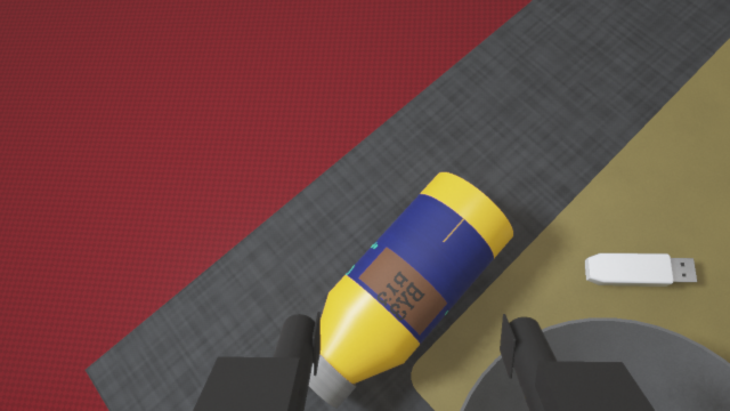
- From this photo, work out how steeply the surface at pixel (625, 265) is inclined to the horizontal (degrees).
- 0°
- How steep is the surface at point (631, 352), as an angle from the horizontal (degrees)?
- 48°
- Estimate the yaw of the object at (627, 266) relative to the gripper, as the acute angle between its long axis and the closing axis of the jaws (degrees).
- 2°
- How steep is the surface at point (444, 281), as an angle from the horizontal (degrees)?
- 41°
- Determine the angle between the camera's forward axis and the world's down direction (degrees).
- 21°
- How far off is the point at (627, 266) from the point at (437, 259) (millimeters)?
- 100 millimeters
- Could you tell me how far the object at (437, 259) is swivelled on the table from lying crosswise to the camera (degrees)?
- 47°
